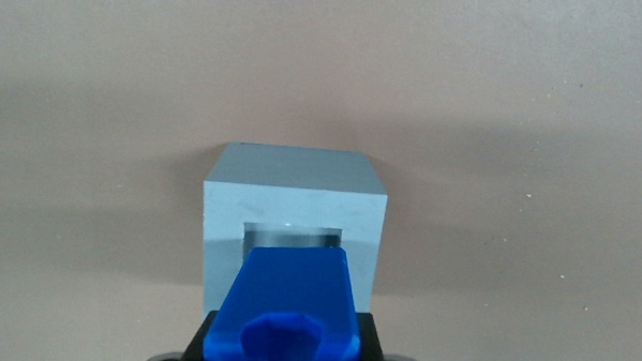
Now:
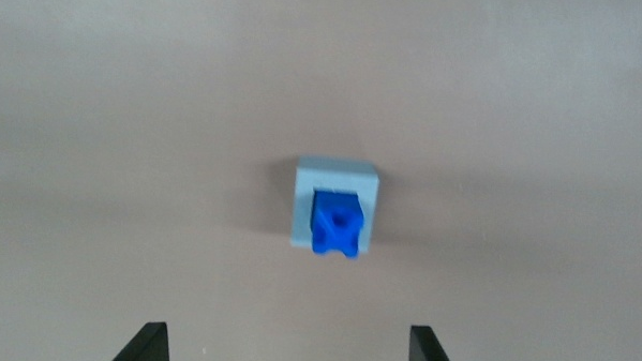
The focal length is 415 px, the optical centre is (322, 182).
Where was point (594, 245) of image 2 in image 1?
out of view
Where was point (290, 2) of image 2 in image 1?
out of view
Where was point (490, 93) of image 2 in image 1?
[601, 17]
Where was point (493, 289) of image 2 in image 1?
[567, 359]
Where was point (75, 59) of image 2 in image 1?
out of view
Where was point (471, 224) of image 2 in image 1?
[541, 259]
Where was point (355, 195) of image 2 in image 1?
[334, 237]
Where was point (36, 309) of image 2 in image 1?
out of view
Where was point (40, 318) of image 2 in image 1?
out of view
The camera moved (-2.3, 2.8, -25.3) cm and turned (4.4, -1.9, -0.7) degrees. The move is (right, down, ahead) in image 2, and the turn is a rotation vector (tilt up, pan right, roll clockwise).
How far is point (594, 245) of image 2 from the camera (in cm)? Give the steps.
In image 1: out of view, so can't triangulate
Depth: about 57.0 cm
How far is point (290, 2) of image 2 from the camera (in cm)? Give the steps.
In image 1: out of view, so can't triangulate
Depth: about 47.9 cm
